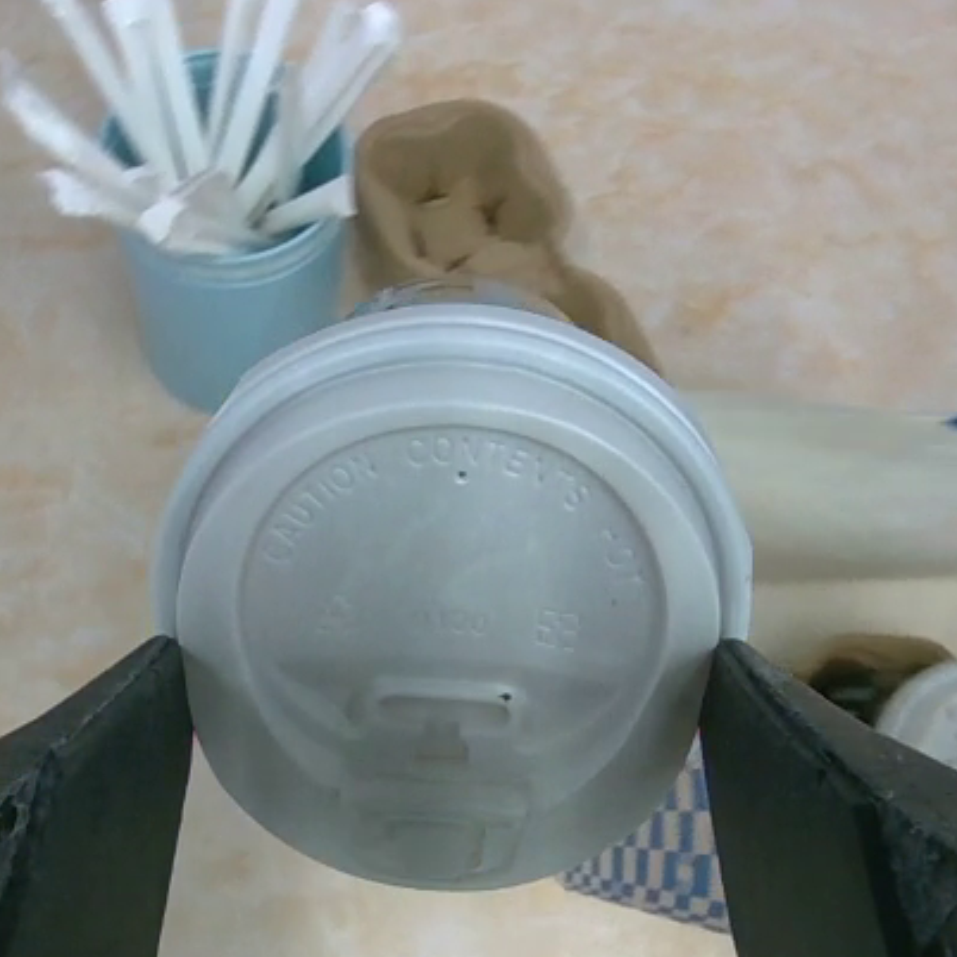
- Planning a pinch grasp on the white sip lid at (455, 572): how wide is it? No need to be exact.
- About 3 in, judging by the image.
